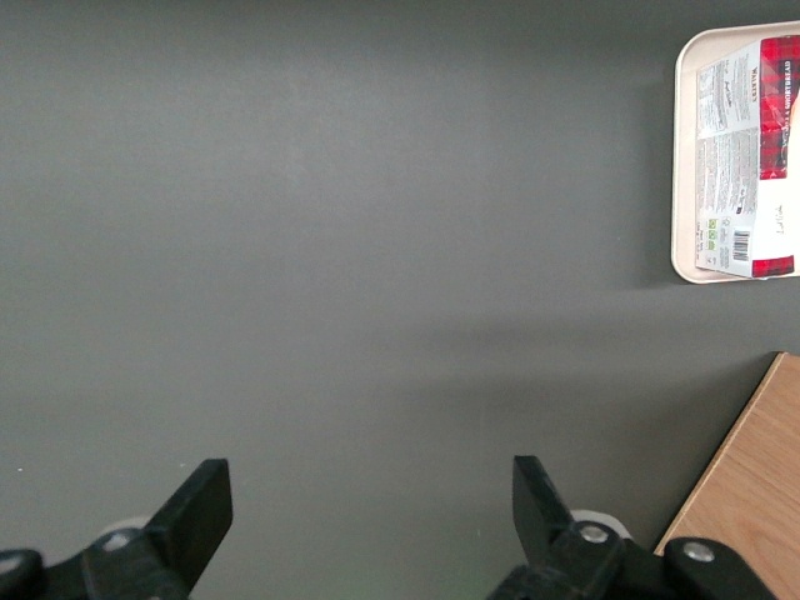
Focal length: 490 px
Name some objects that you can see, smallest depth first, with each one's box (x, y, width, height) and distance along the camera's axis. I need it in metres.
red plaid food package: [695, 35, 105, 243], 0.454 m
white plastic tray: [671, 21, 129, 263], 0.507 m

